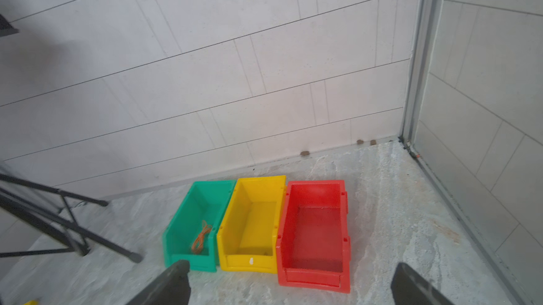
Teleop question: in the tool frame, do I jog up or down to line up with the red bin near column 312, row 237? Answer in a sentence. In the tool frame, the vertical direction toward the red bin near column 312, row 237 is down.
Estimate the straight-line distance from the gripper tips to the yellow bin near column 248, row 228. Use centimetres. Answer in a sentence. The fingertips are 42.5cm from the yellow bin near column 248, row 228.
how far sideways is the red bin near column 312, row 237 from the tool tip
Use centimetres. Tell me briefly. Roughly 4.9cm right for the red bin near column 312, row 237.
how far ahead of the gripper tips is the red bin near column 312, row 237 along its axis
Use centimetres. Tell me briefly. 25.6cm from the fingertips.
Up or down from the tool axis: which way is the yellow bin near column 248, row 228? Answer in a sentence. In the gripper's own frame, the vertical direction toward the yellow bin near column 248, row 228 is down.
